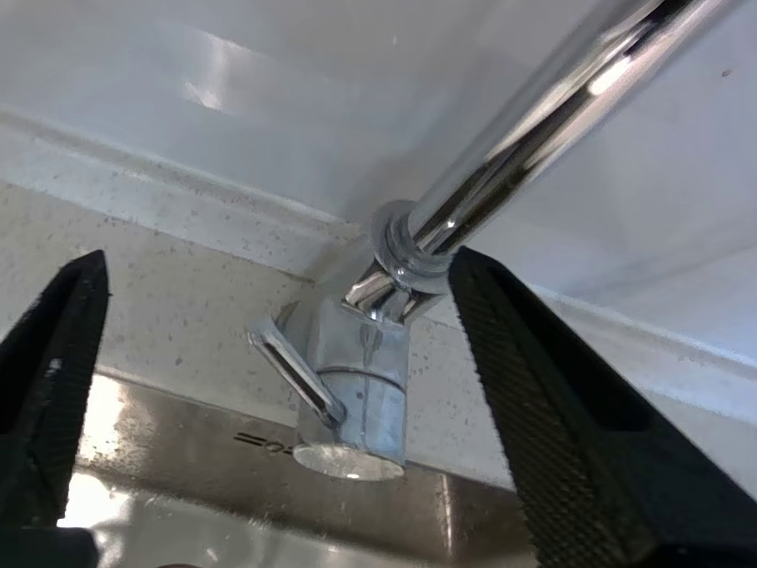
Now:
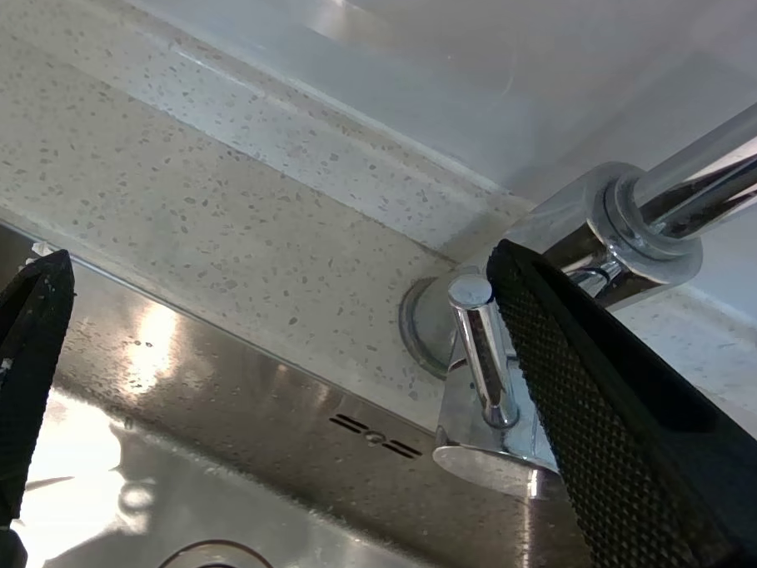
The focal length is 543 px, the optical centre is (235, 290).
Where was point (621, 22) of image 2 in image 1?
[387, 86]
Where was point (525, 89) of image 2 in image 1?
[334, 140]
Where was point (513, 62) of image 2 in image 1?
[319, 121]
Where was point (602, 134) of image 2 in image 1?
[402, 167]
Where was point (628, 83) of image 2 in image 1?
[408, 128]
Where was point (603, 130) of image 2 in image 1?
[402, 164]
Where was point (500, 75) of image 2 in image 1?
[312, 132]
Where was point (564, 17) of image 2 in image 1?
[345, 86]
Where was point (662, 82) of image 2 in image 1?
[431, 125]
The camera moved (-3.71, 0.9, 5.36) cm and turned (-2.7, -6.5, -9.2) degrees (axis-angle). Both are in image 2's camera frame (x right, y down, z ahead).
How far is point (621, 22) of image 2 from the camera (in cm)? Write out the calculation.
Same point in image 1: (387, 86)
Lens distortion: small
Without the rotation = (387, 86) rotated by (2.7, 6.5, 9.2) degrees = (495, 81)
Shift in x = 495 − 621 = -126 px
Pixels from centre = 495 − 235 = 260 px
Depth = (focal length × move right − pixels from centre × move ahead) ÷ shift = (543 × (-3.71) − 260 × 5.36) ÷ (-126) = (-2014.53 − 1393.6) ÷ (-126) = -3408.13 ÷ (-126) = 27.0 cm
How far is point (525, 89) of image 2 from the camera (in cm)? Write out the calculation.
Same point in image 1: (334, 140)
Lens distortion: small
Without the rotation = (334, 140) rotated by (2.7, 6.5, 9.2) degrees = (427, 131)
Shift in x = 427 − 525 = -98 px
Pixels from centre = 427 − 235 = 192 px
Depth = (focal length × move right − pixels from centre × move ahead) ÷ shift = (543 × (-3.71) − 192 × 5.36) ÷ (-98) = (-2014.53 − 1029.12) ÷ (-98) = -3043.65 ÷ (-98) = 31.1 cm
